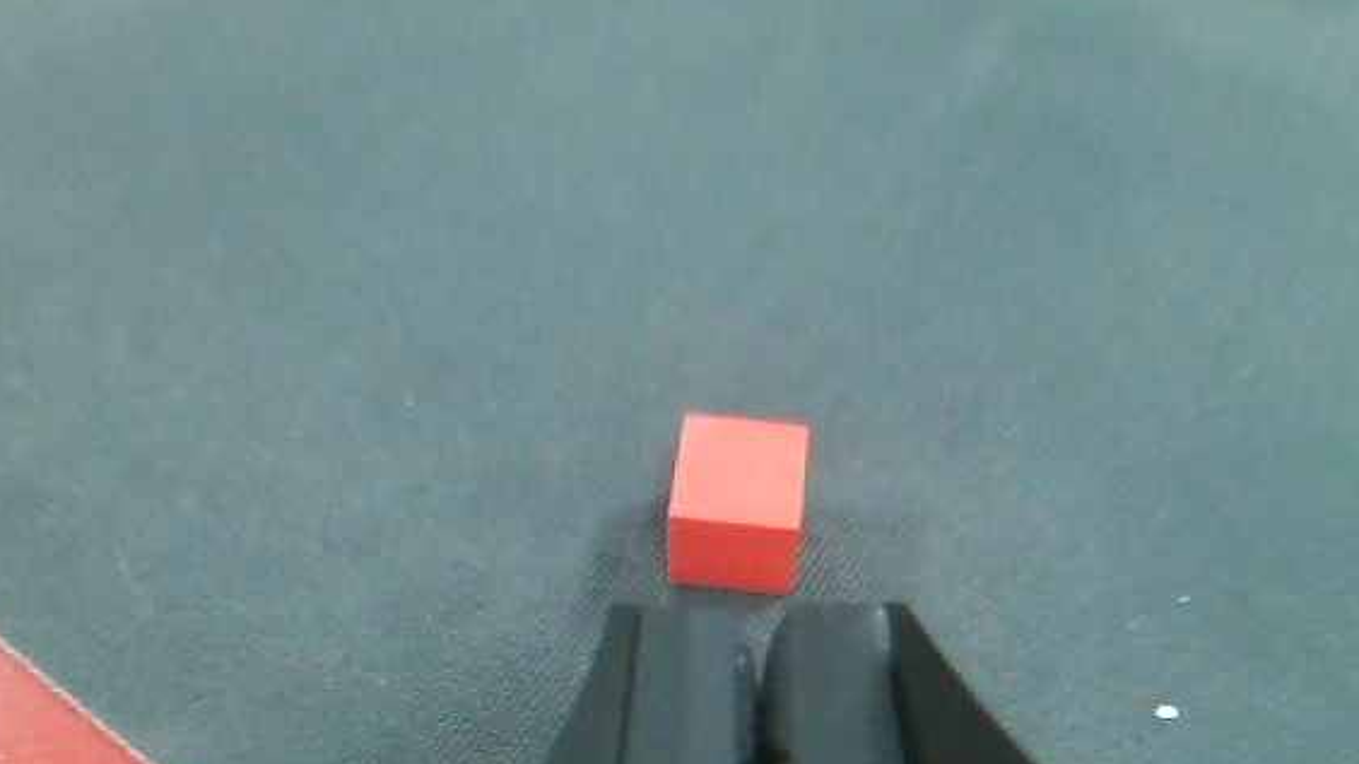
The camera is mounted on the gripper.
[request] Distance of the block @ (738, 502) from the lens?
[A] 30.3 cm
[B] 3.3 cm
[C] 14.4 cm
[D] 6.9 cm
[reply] A
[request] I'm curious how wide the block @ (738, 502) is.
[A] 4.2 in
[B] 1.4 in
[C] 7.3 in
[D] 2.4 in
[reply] B
